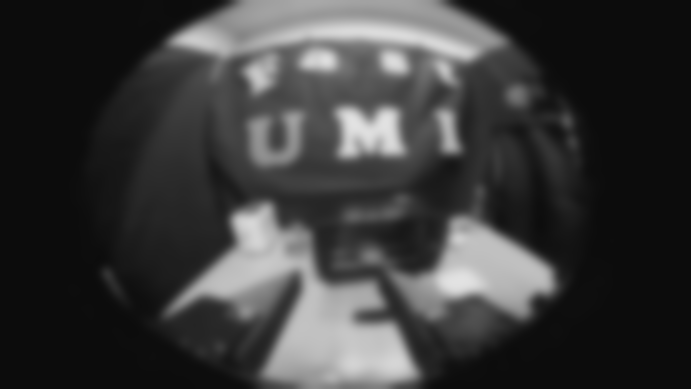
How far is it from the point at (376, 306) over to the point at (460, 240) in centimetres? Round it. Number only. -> 40
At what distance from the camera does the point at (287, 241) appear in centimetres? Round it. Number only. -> 56
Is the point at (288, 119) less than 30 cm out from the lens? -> no
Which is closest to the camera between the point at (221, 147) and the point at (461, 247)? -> point at (461, 247)
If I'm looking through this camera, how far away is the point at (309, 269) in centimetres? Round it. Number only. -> 46
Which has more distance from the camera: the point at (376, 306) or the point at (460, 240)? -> point at (460, 240)
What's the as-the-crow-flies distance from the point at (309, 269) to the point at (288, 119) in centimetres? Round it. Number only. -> 71
